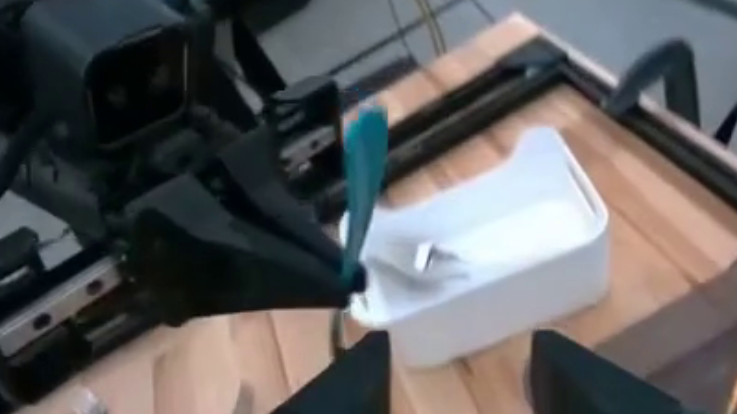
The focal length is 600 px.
With 30 mm more along my pointing direction, would I still be short of the blue-handled utensil? yep
wrist cam: the blue-handled utensil above or below the jaws' center line, how far up: 26 mm
Tell me the sideways offset of the blue-handled utensil relative to the end effector. left: 24 mm
